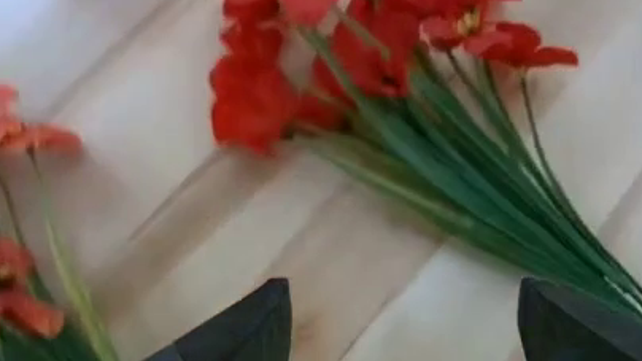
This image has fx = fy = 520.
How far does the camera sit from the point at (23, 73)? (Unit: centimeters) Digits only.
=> 20.1
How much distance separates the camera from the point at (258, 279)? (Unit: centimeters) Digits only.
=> 18.3
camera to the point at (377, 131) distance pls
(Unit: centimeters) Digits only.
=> 18.0
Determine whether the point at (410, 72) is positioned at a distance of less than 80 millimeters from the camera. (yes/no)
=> no
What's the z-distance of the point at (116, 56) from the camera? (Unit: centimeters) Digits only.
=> 20.3
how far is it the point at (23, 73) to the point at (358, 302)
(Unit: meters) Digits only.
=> 0.150
